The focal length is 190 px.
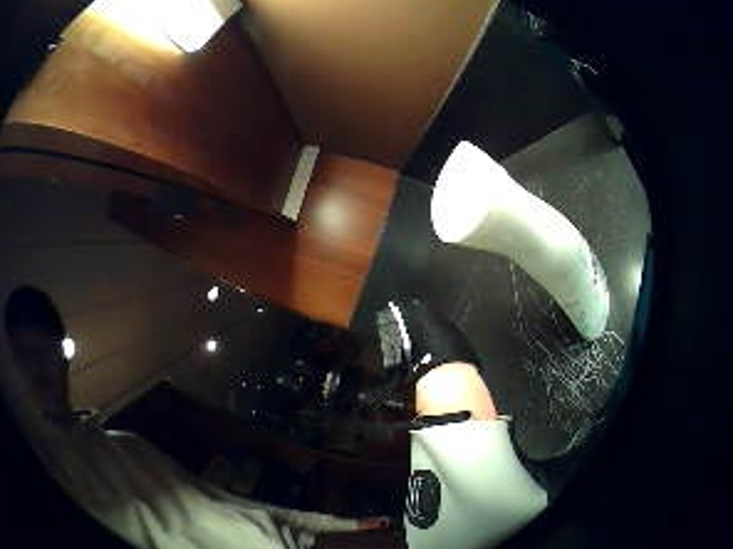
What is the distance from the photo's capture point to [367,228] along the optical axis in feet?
1.96

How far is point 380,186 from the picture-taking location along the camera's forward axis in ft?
1.94

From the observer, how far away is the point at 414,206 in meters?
0.60

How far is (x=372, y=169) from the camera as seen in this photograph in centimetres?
58.5
